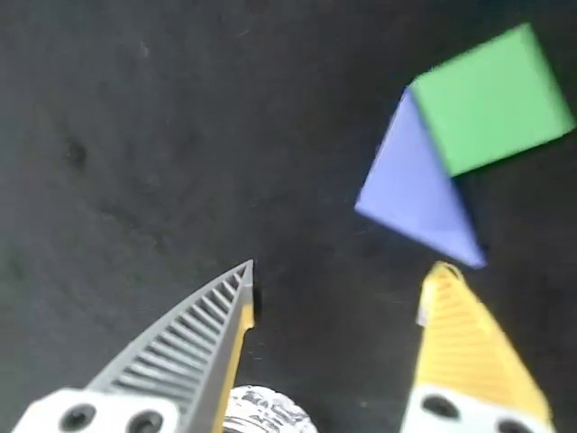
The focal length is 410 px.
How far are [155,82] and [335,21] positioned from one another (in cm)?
8.0

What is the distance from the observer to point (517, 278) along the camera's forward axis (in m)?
0.147

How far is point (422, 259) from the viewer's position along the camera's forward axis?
6.19 inches

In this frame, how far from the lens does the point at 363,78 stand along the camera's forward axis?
0.489 feet

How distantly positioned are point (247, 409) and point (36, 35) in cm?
20.3

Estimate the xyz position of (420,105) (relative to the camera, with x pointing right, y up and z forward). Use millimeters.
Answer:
(48, 36, 140)

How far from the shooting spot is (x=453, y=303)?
0.361 ft

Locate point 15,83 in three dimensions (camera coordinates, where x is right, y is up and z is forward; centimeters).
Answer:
(-13.1, 6.3, 20.4)

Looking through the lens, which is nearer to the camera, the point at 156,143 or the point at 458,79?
the point at 458,79

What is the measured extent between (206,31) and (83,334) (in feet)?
0.573

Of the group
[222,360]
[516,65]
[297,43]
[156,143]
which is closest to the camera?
[222,360]

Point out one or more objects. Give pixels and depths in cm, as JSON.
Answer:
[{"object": "green square", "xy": [491, 98], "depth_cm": 13.1}, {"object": "purple triangle", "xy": [420, 195], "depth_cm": 14.6}]

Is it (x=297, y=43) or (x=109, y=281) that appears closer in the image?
(x=297, y=43)

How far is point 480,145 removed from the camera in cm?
13.4

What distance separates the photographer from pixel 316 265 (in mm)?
173

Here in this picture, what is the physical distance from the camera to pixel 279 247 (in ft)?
0.581

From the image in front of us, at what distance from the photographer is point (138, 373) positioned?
3.33 inches
